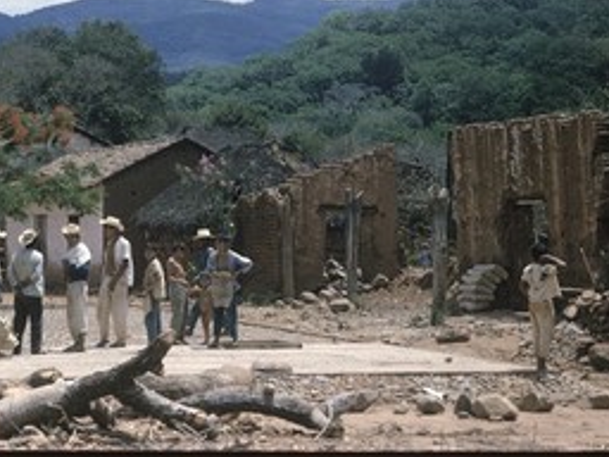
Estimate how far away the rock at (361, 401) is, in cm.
1212.5
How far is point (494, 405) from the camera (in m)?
11.67
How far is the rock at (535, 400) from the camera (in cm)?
1233.6
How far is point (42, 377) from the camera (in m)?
12.03
